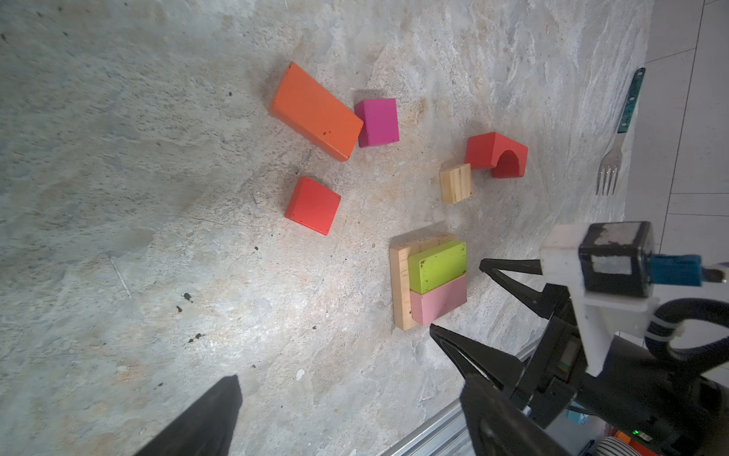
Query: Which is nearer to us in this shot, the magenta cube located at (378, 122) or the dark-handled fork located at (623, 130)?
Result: the magenta cube
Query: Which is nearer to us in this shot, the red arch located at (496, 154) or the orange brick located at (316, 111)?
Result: the orange brick
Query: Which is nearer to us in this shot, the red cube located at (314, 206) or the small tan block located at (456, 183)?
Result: the red cube
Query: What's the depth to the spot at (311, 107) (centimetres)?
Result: approximately 16.7 centimetres
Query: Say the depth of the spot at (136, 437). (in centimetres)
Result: approximately 15.9 centimetres
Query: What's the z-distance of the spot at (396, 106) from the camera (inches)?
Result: approximately 7.8 inches
